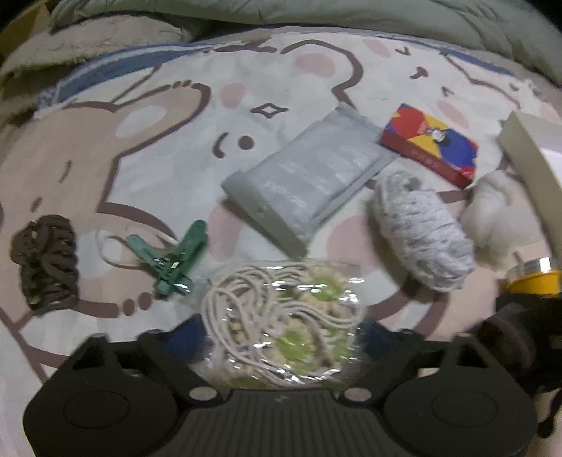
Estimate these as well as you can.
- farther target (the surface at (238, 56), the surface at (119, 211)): The surface at (238, 56)
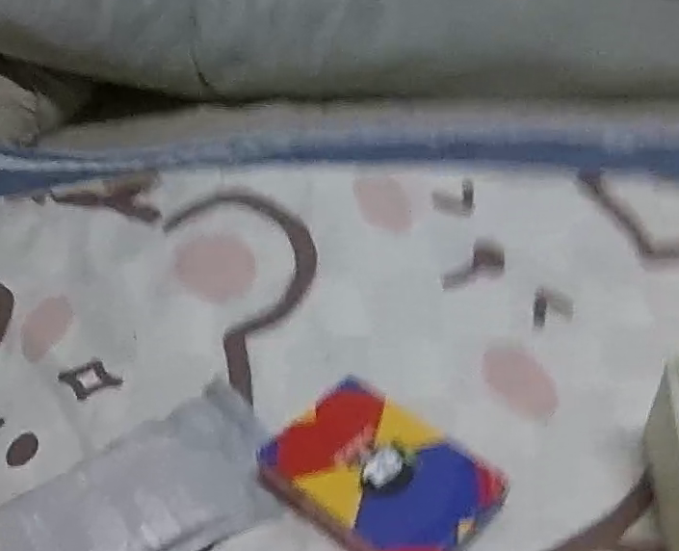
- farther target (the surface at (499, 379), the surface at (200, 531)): The surface at (499, 379)
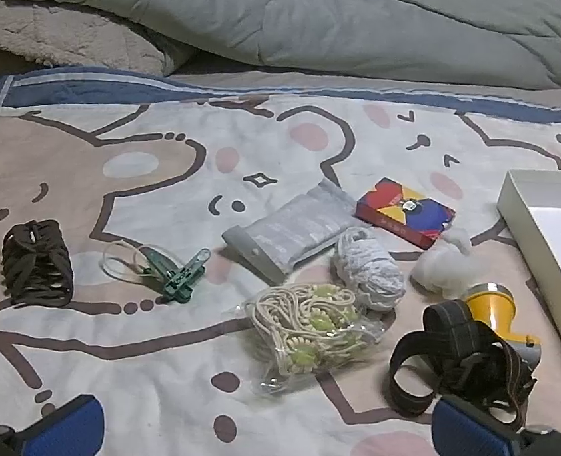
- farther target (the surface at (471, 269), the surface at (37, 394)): The surface at (471, 269)
